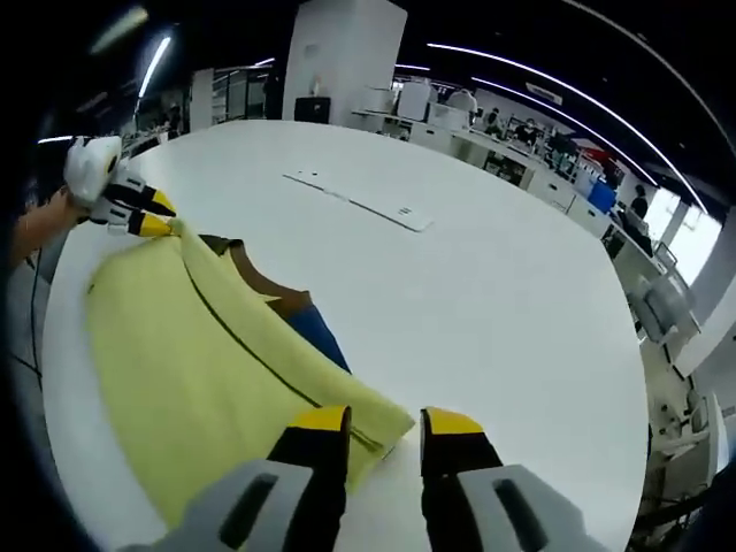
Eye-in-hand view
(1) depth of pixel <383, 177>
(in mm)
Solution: 429mm.
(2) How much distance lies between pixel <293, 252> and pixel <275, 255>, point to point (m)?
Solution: About 0.020m, straight-line.
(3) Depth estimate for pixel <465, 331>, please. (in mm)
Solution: It's 208mm away.
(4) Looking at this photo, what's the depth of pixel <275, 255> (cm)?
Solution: About 23.8cm from the camera.
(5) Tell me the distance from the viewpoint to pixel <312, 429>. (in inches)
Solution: 3.3in.
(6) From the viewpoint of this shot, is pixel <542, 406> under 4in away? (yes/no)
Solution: No.
